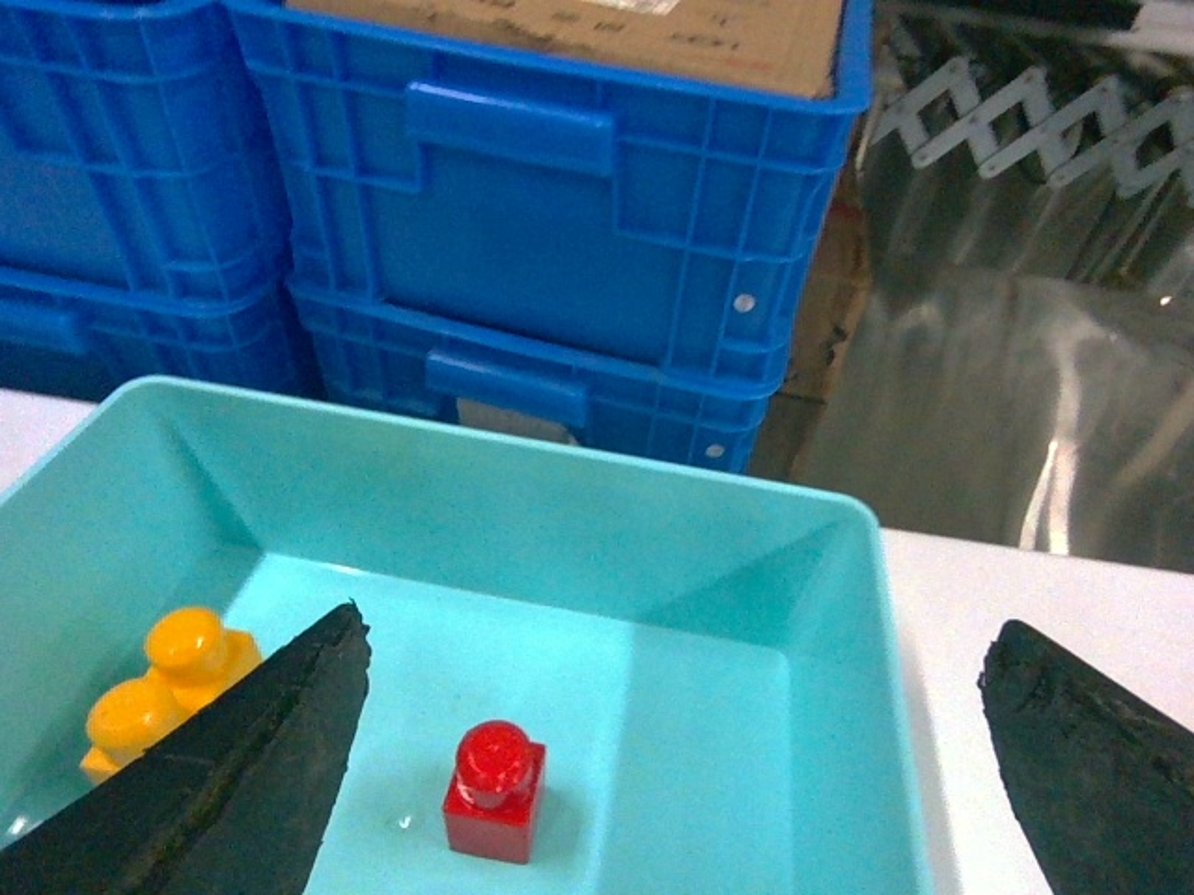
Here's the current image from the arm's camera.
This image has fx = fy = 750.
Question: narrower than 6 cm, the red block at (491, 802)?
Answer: Yep.

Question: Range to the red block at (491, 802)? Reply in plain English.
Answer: Somewhere near 25.1 cm.

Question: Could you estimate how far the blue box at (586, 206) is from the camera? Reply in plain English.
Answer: 38.2 cm.

